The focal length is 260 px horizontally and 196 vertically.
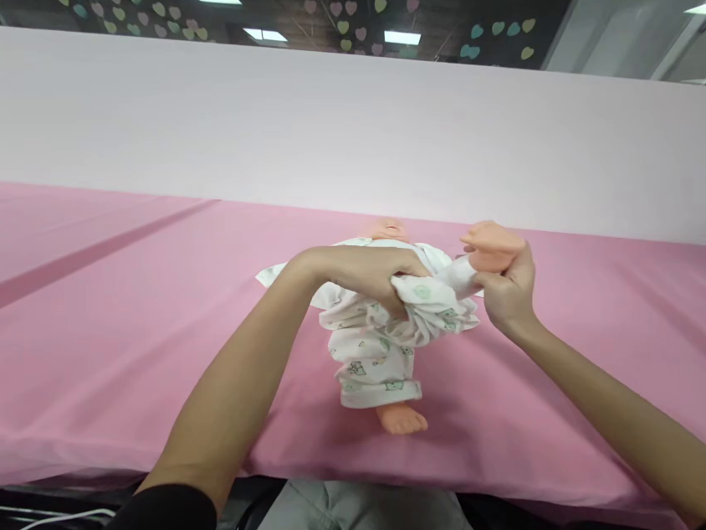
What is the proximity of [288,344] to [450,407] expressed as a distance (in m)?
0.209

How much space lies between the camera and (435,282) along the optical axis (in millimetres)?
214

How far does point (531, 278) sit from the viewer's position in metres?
0.236

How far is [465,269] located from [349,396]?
20.6 cm

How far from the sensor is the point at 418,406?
0.279 m

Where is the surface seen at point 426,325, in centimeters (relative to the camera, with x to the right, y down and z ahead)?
(6.7, 7.1, 23.0)

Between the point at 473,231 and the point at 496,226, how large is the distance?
20 mm

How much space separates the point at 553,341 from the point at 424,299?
0.450 feet

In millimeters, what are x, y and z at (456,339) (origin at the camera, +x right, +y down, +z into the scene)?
(151, 143, 373)

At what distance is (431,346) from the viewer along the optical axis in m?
0.360

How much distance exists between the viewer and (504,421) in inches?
10.66

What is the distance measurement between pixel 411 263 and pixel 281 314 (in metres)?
0.119

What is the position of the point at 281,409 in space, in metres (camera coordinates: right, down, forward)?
(-0.074, 0.196, 0.271)

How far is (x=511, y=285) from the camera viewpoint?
22.1cm

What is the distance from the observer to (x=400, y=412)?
0.241 metres

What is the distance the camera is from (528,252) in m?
0.244

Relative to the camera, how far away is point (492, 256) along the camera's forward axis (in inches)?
9.39
